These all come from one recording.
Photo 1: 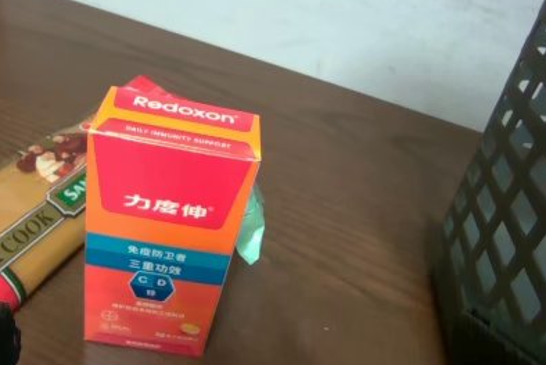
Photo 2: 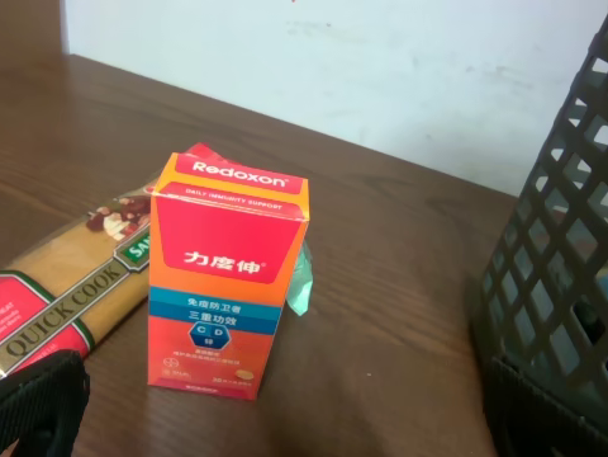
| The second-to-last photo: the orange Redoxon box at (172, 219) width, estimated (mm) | 67 |
